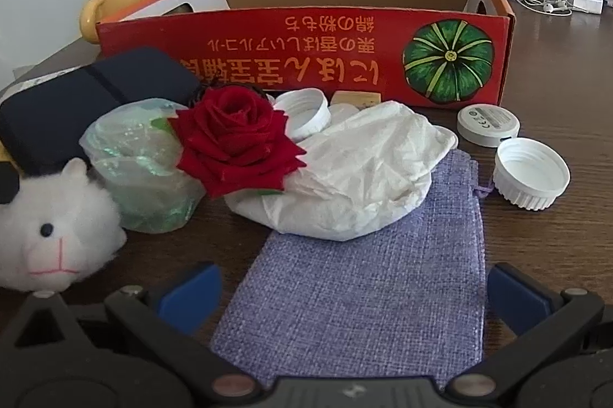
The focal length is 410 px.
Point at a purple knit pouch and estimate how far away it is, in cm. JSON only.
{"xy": [389, 301], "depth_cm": 15.4}
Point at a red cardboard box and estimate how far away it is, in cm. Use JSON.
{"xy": [420, 33], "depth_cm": 24.6}
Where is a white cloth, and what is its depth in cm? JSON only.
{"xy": [365, 175], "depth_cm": 19.4}
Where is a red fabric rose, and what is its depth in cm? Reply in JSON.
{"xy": [234, 140], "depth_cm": 16.3}
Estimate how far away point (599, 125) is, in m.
0.264
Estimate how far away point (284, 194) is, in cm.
18.4
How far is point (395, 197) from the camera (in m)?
0.185
